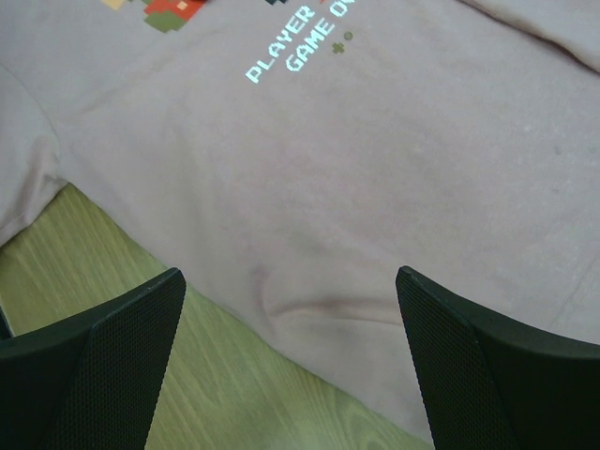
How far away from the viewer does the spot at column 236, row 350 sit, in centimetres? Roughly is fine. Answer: Roughly 25 cm.
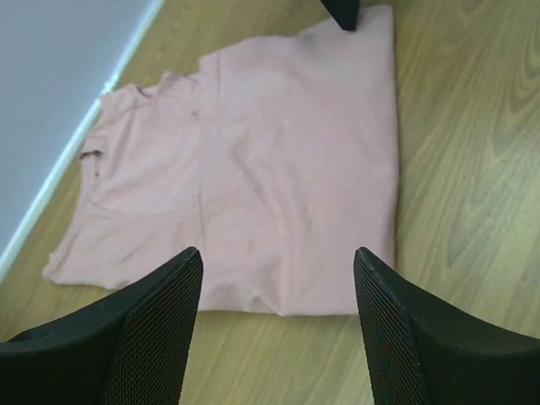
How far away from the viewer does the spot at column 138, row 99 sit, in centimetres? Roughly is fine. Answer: Roughly 54 cm.
